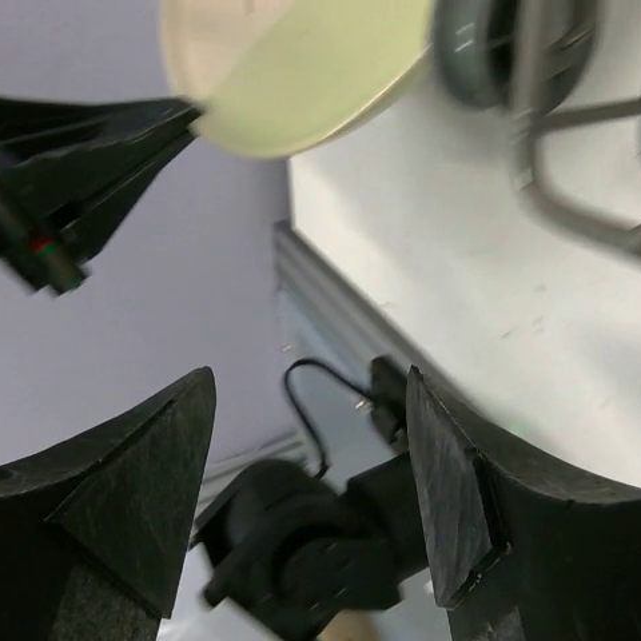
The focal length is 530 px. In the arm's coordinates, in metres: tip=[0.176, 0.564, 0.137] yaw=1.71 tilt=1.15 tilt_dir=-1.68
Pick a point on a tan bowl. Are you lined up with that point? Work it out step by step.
Tan bowl: at (285, 74)
Where the gripper would land, going straight down: (611, 285)
Offset right in the picture ≈ -0.102 m
Offset up in the picture ≈ 0.058 m
Picture right, in the arm's axes = (cos(yaw), sin(yaw)) = (cos(1.71), sin(1.71)) = (-0.139, 0.990)
Picture up, in the arm's axes = (-sin(yaw), cos(yaw)) = (-0.990, -0.139)
Move = offset right × picture right + offset up × picture up = -0.102 × (-0.139, 0.990) + 0.058 × (-0.990, -0.139) = (-0.043, -0.109) m
New position = tip + move = (0.176, 0.564) + (-0.043, -0.109) = (0.133, 0.455) m
Distance to move = √((-0.043)² + (-0.109)²) = 0.117 m
Lined up (within 0.02 m)? 0.117 ≥ 0.02, so no
